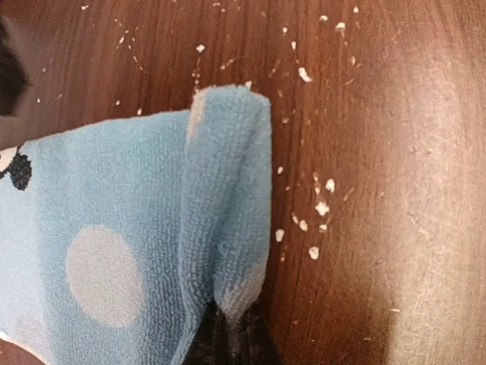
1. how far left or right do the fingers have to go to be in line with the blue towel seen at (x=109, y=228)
Laterally, the blue towel lies away from the gripper tips by 5cm to the left.
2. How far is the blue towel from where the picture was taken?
The blue towel is at a depth of 11cm.
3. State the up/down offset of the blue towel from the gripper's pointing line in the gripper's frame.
Relative to where the jaws point in the wrist view, the blue towel is 2cm up.
